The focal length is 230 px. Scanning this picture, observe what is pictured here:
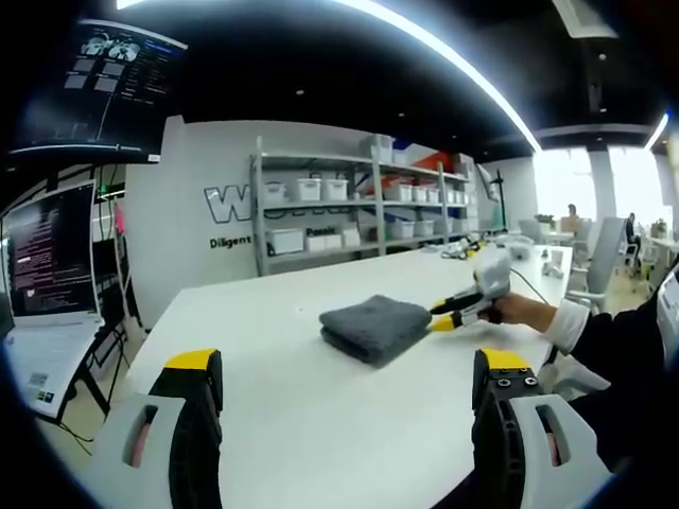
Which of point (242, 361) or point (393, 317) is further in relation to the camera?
point (393, 317)

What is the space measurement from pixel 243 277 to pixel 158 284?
3.920 feet

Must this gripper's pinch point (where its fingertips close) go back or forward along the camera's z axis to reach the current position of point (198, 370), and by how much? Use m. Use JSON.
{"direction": "back", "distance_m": 0.048}

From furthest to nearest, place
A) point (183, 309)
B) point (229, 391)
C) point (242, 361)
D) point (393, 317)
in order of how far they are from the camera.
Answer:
point (183, 309) > point (393, 317) > point (242, 361) > point (229, 391)

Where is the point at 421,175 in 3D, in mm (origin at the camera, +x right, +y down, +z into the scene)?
(1440, -1442, 3794)

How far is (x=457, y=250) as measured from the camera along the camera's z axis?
1.24 m

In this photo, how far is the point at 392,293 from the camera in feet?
2.44

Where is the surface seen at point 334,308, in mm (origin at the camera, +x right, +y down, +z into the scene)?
(-26, 161, 655)

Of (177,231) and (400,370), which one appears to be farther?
(177,231)

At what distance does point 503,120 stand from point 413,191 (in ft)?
8.24

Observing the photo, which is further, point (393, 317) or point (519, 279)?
point (519, 279)

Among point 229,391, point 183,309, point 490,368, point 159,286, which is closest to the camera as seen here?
point 490,368

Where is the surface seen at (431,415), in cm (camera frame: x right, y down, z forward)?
(11.2, 20.6, 21.7)

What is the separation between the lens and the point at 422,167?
14.512ft

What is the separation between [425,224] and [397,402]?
375.3 centimetres

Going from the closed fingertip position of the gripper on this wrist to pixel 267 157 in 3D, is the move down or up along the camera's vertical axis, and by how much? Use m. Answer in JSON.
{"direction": "up", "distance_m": 1.126}

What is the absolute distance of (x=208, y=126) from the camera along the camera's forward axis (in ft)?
7.50

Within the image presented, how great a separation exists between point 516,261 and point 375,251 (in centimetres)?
266.6

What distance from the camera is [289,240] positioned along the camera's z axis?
2.66m

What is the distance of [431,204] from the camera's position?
11.773 feet

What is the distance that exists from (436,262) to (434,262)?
0.01 m

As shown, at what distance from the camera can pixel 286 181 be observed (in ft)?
9.61

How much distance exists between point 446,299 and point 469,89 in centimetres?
345.0

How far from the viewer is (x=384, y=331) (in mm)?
392

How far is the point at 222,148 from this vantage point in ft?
8.06

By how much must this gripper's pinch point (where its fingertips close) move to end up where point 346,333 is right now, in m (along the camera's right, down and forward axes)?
(0.008, 0.095, 0.270)

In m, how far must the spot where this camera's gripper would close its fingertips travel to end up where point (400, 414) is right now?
0.20
